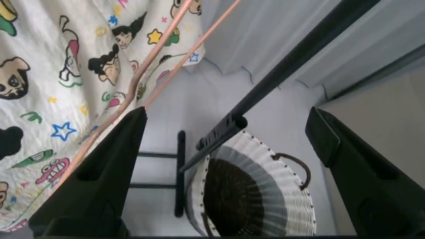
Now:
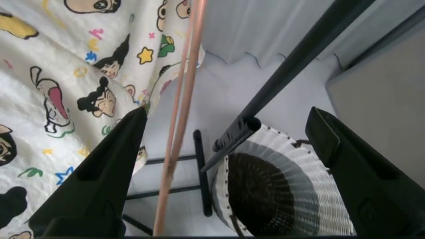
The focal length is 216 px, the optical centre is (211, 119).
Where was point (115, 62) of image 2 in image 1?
[130, 33]
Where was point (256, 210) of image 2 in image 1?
[226, 219]
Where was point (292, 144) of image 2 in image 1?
[271, 156]
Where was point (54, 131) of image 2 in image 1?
[66, 79]
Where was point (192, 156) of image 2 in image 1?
[173, 155]
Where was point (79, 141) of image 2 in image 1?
[83, 97]
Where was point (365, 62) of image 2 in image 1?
[348, 96]
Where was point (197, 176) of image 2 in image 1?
[175, 175]
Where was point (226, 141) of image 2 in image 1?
[211, 139]
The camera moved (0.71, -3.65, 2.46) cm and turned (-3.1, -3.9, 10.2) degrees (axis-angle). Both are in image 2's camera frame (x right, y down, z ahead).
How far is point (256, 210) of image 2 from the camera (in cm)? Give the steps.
Same point in image 1: (226, 219)
Lens distortion: small
Without the rotation = (226, 219) rotated by (3.1, 3.9, -10.2) degrees = (257, 201)
Shift in y = 201 - 210 = -9 px, too small to triangulate
Estimated depth ≈ 103.9 cm
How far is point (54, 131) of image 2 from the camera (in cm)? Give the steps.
Same point in image 1: (66, 79)
Lens distortion: small
Without the rotation = (66, 79) rotated by (3.1, 3.9, -10.2) degrees = (80, 93)
Shift in y = 93 - 131 = -38 px
Pixels from centre = 93 - 119 = -26 px
Depth = (focal length × move down - pixels from centre × move ahead) / shift = (216 × (-3.65) - (-26) × 2.46) / (-38) = (-788.4 - (-63.96)) / (-38) = -724.44 / (-38) = 19.1 cm
